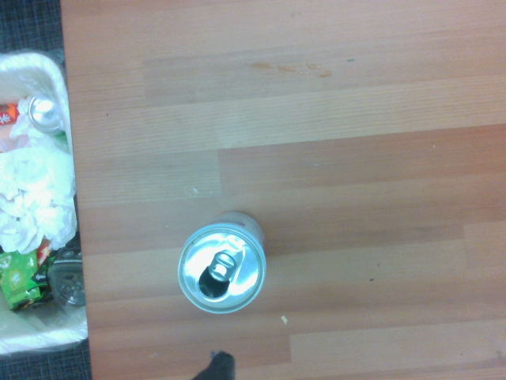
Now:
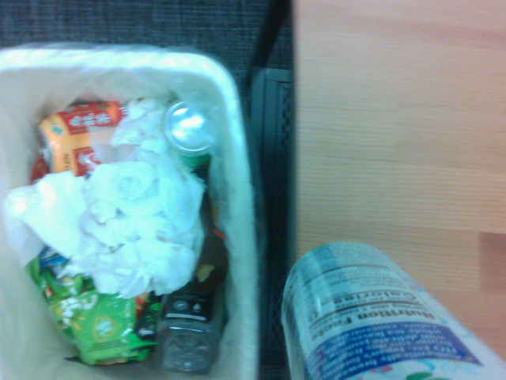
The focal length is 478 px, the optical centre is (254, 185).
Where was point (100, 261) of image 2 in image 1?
[9, 229]
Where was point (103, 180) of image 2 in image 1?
[0, 165]
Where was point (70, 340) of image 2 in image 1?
out of view
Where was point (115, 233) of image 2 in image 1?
[21, 207]
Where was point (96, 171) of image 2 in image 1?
out of view
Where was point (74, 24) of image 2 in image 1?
hidden
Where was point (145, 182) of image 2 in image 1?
[37, 163]
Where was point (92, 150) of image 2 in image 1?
out of view
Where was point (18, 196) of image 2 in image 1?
out of view
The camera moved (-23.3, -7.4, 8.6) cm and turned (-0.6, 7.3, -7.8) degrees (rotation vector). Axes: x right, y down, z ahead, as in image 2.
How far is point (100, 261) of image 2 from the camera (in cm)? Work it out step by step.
Same point in image 1: (9, 229)
Lens distortion: small
Without the rotation = (9, 229) rotated by (0.6, -7.3, 7.8) degrees = (-77, 187)
Shift in x = -77 - 100 = -177 px
Pixels from centre = -77 - 254 = -331 px
Depth = (focal length * move right - pixels from centre * move ahead) / shift = (478 * (-23.3) - (-331) * 8.6) / (-177) = (-11137.4 - (-2846.6)) / (-177) = -8290.8 / (-177) = 46.8 cm
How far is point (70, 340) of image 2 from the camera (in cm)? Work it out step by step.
Same point in image 1: out of view, so can't triangulate
Depth: about 48.2 cm
